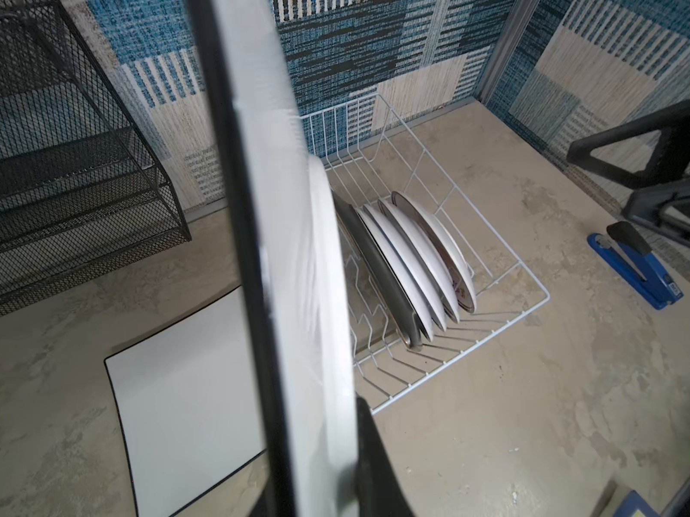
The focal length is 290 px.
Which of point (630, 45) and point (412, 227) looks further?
point (630, 45)

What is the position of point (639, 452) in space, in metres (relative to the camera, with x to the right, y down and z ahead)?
(0.413, 0.253, 0.432)

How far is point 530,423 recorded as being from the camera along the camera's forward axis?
17.14 inches

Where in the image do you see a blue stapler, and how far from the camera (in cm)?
[635, 268], 54.6 cm

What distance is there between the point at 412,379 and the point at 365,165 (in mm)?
416

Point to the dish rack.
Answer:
(519, 308)

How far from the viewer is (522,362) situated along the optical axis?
0.474 m

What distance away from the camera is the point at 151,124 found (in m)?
0.424

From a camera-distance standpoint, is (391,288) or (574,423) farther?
(574,423)

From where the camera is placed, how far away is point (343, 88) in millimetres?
565

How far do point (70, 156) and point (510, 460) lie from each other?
27.91 inches

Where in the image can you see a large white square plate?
(308, 268)

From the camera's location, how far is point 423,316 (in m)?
0.331

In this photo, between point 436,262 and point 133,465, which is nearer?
point 436,262

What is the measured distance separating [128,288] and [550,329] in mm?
713

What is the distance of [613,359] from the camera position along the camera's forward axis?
0.488 m

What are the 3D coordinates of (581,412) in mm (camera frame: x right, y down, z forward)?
(350, 212, 448)

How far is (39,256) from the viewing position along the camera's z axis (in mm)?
435

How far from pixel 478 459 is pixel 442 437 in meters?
0.052

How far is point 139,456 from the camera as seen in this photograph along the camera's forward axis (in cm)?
37.7
